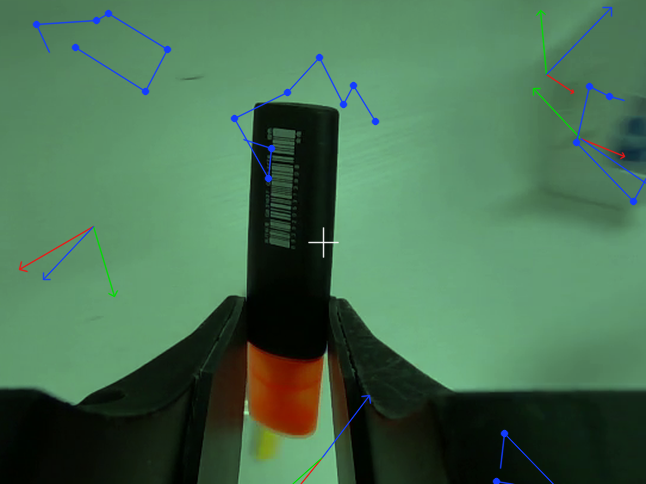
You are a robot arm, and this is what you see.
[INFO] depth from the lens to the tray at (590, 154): 37 centimetres
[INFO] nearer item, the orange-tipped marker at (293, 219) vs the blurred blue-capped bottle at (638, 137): The orange-tipped marker
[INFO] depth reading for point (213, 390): 8 centimetres
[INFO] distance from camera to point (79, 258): 32 centimetres
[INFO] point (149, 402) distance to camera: 7 centimetres
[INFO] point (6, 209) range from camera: 31 centimetres
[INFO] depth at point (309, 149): 12 centimetres
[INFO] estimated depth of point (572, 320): 39 centimetres
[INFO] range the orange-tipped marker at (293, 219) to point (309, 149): 2 centimetres
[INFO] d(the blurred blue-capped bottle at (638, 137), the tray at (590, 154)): 4 centimetres
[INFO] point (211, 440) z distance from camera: 8 centimetres
